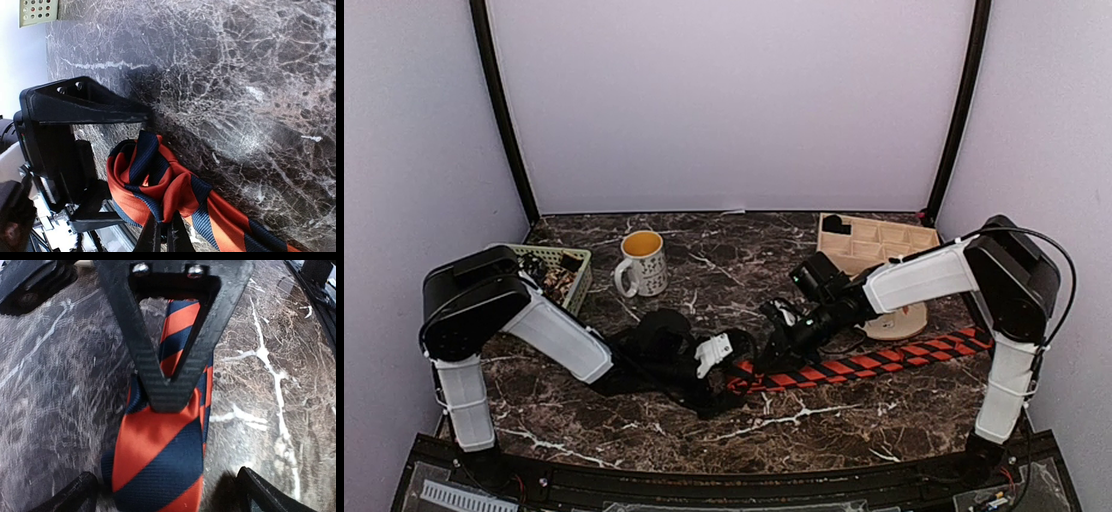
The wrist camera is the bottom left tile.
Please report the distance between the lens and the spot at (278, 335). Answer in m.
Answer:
roughly 0.161 m
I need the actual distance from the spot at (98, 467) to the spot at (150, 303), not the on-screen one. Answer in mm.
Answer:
roughly 165 mm
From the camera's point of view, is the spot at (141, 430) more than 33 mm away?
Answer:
yes
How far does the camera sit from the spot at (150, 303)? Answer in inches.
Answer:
roughly 7.1 in
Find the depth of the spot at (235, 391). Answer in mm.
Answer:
roughly 128 mm
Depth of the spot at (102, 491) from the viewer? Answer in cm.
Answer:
roughly 9.4 cm
